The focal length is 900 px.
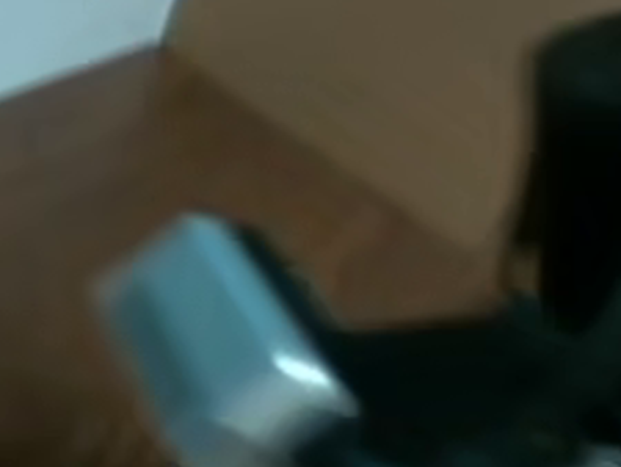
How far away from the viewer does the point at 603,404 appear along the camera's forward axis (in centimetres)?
20.8

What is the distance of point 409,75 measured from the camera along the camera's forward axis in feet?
2.948

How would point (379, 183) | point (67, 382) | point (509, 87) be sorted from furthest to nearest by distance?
point (379, 183)
point (509, 87)
point (67, 382)

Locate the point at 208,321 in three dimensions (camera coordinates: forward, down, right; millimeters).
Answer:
(139, 14, -16)

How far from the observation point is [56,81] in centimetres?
86.3

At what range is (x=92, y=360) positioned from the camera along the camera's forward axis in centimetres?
61.4

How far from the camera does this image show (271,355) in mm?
132

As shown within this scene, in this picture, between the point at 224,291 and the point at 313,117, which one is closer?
the point at 224,291

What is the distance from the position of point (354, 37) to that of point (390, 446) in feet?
2.632

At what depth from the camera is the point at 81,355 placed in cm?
61.4

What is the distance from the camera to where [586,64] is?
20.0cm

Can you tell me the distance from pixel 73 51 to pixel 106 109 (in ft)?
0.233

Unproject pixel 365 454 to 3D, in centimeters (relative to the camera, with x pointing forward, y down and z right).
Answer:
(13.5, 3.2, 0.7)

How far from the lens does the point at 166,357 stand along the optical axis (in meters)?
0.140

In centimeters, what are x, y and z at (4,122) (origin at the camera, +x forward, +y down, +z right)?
(77.3, -10.0, -27.7)

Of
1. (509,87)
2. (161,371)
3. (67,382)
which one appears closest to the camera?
(161,371)

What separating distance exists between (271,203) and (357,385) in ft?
2.393

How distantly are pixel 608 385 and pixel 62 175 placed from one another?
2.051 ft

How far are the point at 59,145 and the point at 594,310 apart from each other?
65.7cm

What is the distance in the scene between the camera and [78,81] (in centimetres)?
88.0

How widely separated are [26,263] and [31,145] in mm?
156
